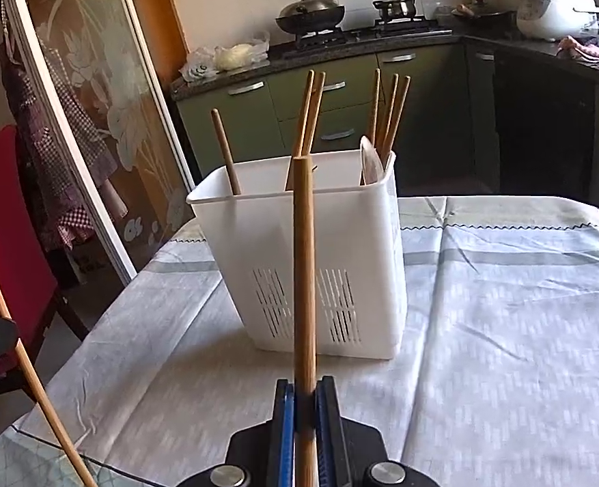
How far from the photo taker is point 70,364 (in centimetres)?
41.4

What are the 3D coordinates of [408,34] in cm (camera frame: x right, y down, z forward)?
(46.3, -91.1, 161.5)

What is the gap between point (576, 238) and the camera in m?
0.394

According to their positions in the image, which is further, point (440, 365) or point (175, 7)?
point (175, 7)

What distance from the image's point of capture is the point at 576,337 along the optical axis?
28.9 cm

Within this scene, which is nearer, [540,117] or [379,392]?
[379,392]

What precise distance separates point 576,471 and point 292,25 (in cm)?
192.0

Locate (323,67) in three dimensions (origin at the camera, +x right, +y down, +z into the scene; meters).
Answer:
(0.098, -0.734, 1.639)

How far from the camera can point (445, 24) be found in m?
1.745

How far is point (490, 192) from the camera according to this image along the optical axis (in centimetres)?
178.3

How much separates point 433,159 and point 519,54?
76.8cm

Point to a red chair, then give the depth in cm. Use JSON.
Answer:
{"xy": [12, 224], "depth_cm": 101.6}

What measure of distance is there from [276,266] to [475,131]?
1.748 metres

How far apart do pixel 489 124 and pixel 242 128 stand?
1.043 meters

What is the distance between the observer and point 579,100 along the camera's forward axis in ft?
2.959

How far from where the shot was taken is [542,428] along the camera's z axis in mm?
234

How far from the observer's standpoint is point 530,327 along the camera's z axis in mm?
313

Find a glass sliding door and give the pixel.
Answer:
(82, 80)

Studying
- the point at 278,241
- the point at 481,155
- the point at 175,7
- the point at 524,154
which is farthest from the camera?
the point at 175,7
